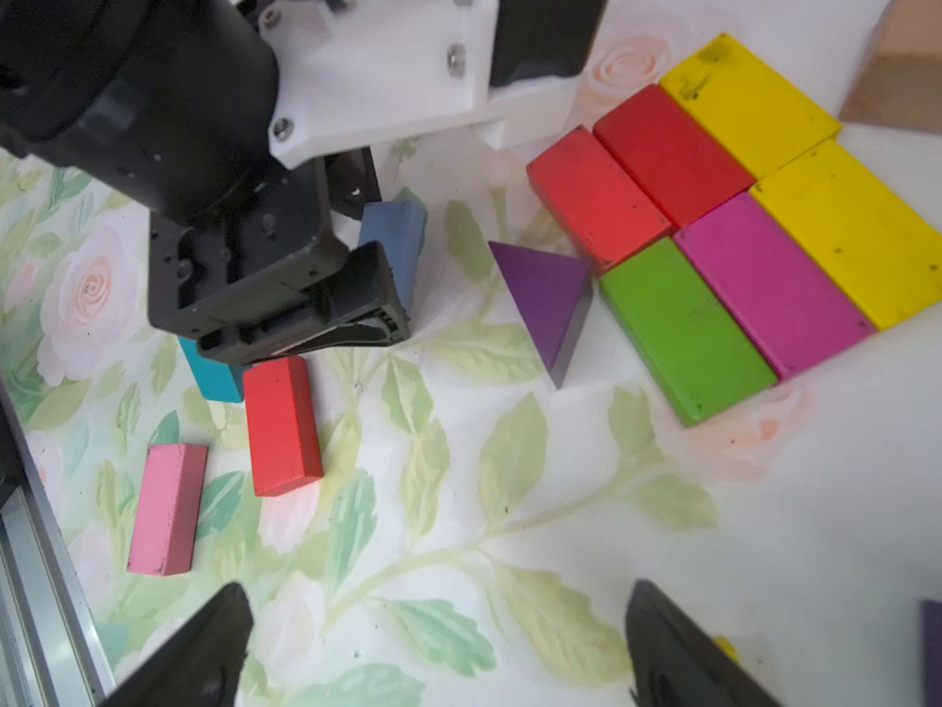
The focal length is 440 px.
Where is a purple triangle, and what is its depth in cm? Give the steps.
Pixel: (549, 279)
Endpoints: (522, 316), (591, 283)
Size in pixels = sqrt((591 - 522)^2 + (316 - 283)^2) = 76 px
Real size ≈ 2.8 cm
Distance from the camera = focal length * real size / size in pixels = 440 * 2.8 / 76 = 16.2 cm
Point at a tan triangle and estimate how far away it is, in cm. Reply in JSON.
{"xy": [940, 21], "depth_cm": 13.6}
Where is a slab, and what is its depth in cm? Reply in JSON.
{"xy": [705, 363], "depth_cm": 14.9}
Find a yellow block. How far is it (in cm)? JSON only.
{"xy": [884, 255], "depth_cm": 13.7}
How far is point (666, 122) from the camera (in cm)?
17.4
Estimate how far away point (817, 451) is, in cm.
14.3
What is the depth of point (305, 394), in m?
0.218
